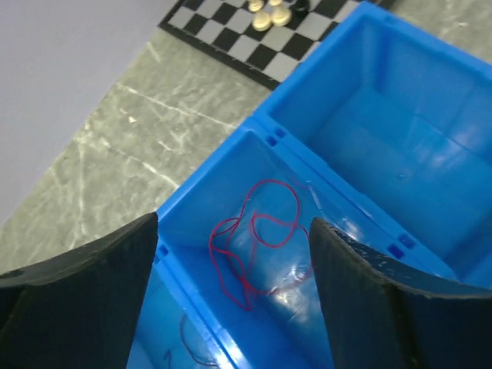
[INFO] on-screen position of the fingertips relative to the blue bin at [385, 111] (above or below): below
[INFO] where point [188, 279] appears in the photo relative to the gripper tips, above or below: below
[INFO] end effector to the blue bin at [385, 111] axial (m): 0.21
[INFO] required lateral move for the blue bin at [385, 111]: right
